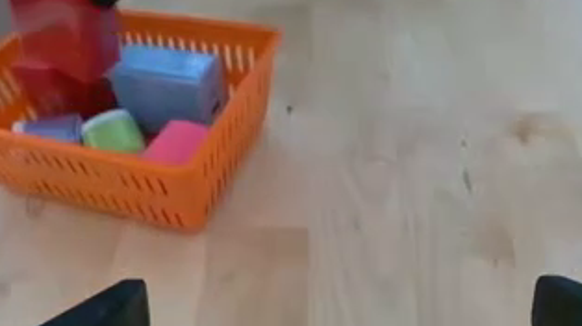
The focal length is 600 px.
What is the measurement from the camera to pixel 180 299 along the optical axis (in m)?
0.264

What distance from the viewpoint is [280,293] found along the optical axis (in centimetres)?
26.2

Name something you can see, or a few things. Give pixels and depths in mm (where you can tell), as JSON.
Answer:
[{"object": "basket", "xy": [113, 152]}, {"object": "pale blue cube", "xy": [169, 84], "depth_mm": 313}]

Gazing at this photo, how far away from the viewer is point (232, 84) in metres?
0.343

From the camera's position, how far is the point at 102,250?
0.289 meters

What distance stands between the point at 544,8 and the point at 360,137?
0.592 feet

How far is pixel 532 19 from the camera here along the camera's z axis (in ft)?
1.328

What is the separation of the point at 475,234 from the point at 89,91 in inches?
8.47

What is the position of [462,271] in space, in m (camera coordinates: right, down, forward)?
(0.075, 0.048, 0.262)

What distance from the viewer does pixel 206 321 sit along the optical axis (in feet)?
0.837

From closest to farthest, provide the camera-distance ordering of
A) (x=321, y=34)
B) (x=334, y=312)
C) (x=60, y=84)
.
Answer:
(x=334, y=312), (x=60, y=84), (x=321, y=34)

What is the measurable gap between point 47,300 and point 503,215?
0.216 metres

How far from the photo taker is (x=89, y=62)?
28.5 centimetres

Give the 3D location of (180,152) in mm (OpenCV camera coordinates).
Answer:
(-52, -5, 284)

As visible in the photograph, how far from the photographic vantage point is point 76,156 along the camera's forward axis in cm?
27.2

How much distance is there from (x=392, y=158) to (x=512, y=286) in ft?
0.309

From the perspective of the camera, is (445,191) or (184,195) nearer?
(184,195)

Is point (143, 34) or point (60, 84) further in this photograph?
point (143, 34)
